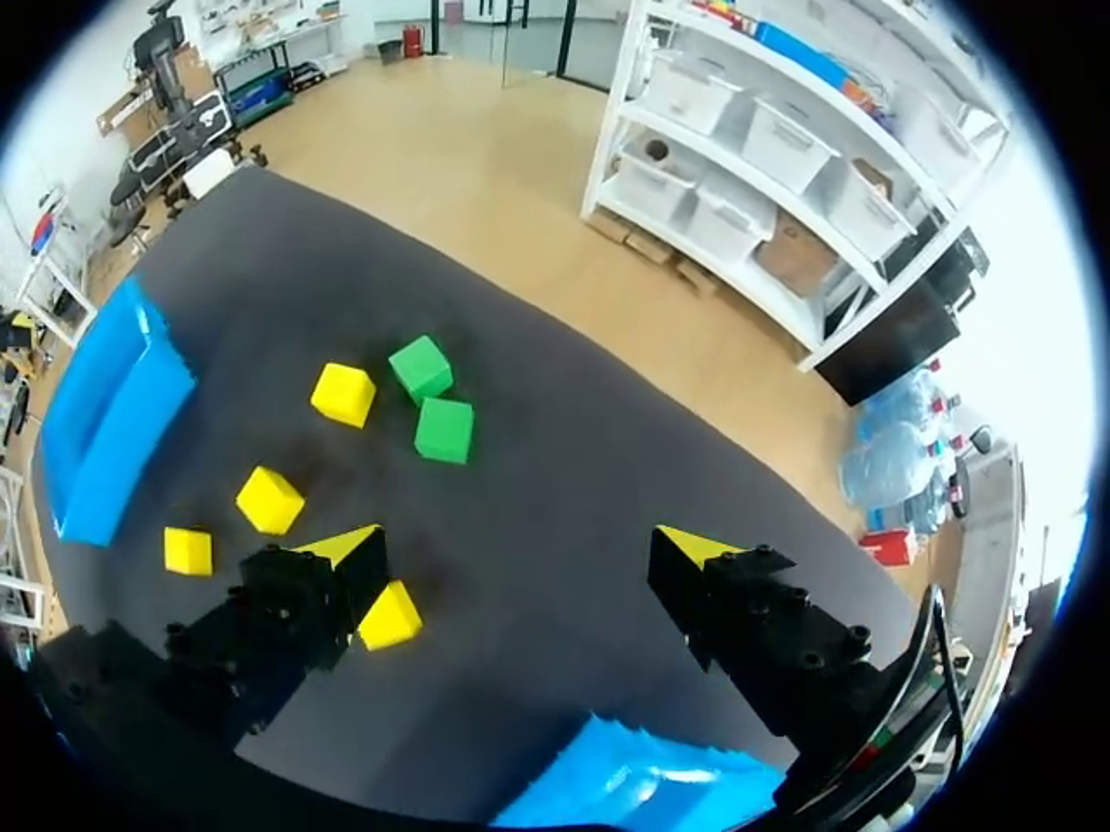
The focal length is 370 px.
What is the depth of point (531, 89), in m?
1.890
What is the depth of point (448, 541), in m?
0.207
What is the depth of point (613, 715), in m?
0.168
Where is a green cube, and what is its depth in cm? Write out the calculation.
Position in the image: (444, 429)
Endpoints: (418, 426), (470, 435)
Size in the image = sqrt((470 - 418)**2 + (435 - 426)**2) = 53 px
True size ~ 3.0 cm
Depth = focal length * true size / size in the image = 370 * 3.0 / 53 = 20.9 cm
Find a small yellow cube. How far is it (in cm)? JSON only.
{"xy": [391, 623], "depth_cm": 15.9}
